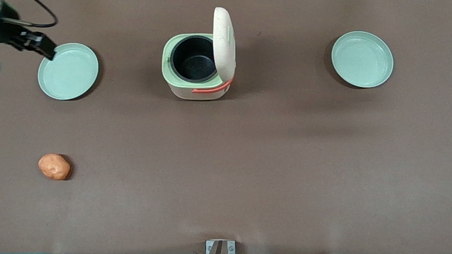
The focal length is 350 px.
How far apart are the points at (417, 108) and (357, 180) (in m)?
0.308
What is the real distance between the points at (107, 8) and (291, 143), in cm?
78.9
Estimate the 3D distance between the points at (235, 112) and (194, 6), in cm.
41.1
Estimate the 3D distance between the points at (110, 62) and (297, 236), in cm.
78.9
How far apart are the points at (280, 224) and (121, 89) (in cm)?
63.6
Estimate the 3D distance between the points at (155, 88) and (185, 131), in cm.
17.4
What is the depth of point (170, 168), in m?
1.045
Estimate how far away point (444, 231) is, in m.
0.967
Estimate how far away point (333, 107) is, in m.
1.092
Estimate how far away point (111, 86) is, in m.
1.143
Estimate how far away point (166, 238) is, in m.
0.979
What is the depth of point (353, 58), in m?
1.150
